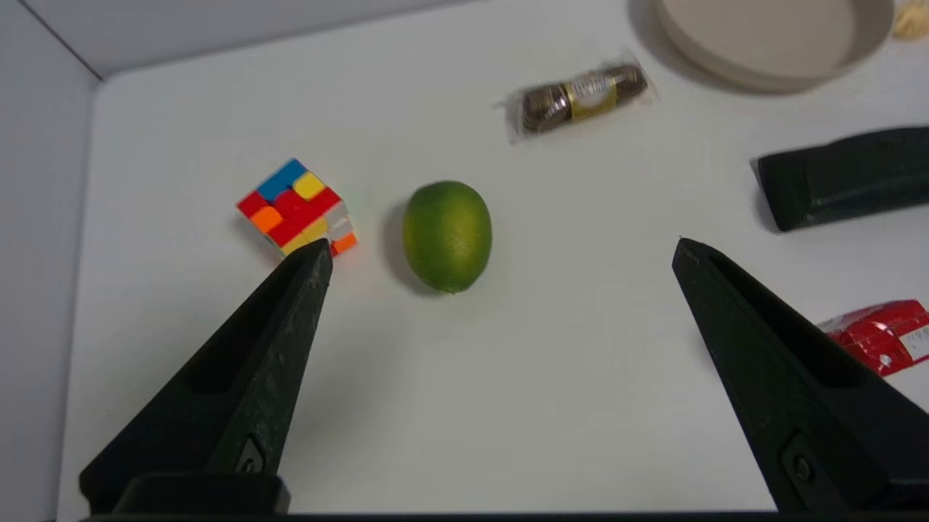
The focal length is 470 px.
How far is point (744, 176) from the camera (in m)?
0.40
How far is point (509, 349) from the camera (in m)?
0.35
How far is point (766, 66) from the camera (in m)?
0.44
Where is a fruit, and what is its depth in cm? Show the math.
Position in the image: (446, 220)
Edge pixels: (447, 181), (447, 292)
Apparent span = 292 - 181 = 111 px
Real span ~ 7.8 cm
Distance from the camera = focal length * real span / apparent span = 470 * 7.8 / 111 = 33.0 cm
